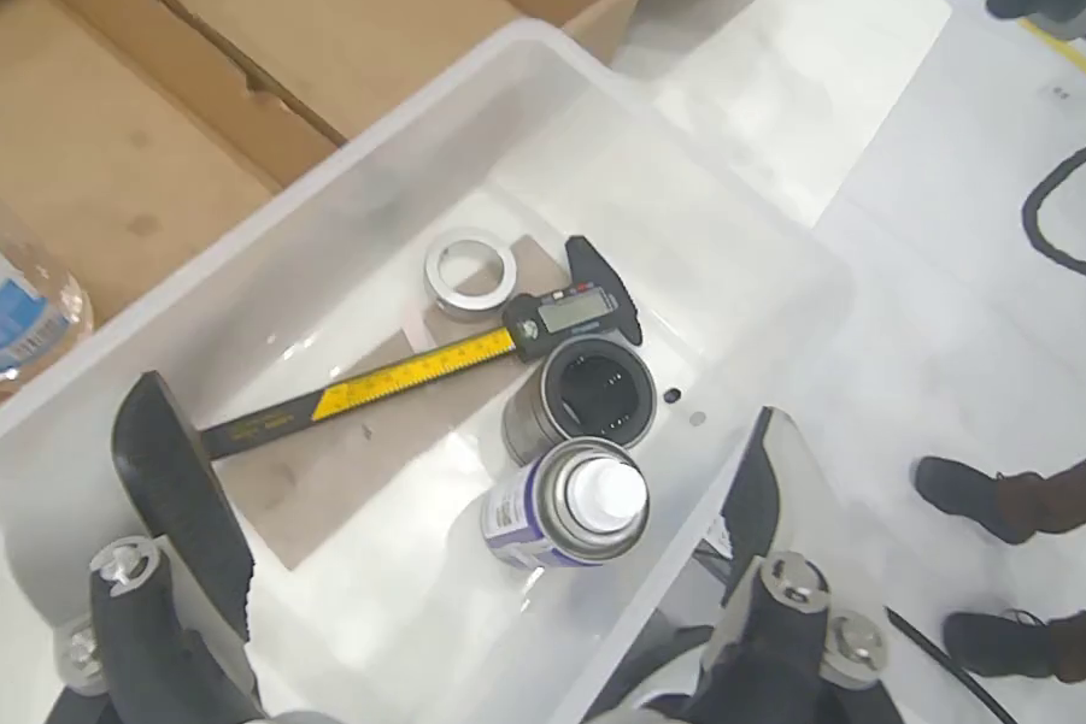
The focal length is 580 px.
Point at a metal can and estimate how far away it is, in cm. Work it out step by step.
Pixel: (576, 507)
Opposite edges: (533, 461), (598, 561)
Span in pixels = sqrt((598 - 533)**2 + (561 - 461)**2) = 119 px
Physical span ~ 3.8 cm
Depth = focal length * physical span / span in pixels = 580 * 3.8 / 119 = 18.5 cm
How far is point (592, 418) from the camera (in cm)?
24.0
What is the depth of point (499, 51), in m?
0.258
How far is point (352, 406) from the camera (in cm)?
28.4
